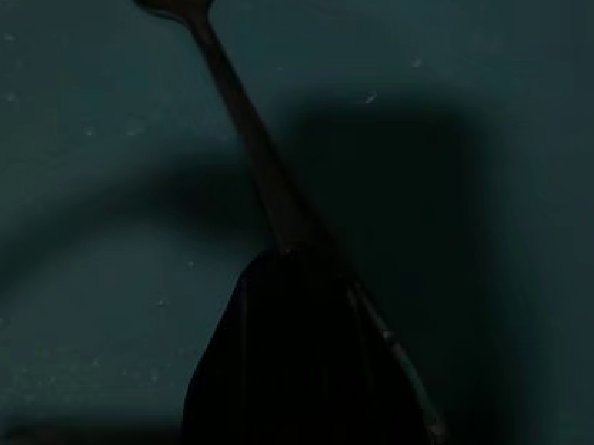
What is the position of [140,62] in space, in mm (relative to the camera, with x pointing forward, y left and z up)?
(121, 34, 35)

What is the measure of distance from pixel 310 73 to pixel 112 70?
42 mm

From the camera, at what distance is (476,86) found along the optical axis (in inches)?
4.80

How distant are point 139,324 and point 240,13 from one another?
0.068m

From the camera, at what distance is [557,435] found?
9.9 centimetres

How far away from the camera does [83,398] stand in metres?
0.101

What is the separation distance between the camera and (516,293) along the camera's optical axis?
10.9cm

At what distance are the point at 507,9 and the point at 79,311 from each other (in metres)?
0.107

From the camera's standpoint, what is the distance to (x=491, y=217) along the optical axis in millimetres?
117

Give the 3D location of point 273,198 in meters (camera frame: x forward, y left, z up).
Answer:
(0.100, 0.004, 0.004)

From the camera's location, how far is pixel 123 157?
117 millimetres

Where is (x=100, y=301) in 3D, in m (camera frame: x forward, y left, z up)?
(0.108, 0.037, -0.015)

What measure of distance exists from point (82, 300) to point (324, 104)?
60 mm

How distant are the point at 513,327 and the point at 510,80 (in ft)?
0.167

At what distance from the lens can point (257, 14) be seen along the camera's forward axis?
0.124m

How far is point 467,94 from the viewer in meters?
0.122

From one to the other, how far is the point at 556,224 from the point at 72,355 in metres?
0.093

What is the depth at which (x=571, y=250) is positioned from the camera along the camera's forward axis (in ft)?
0.365
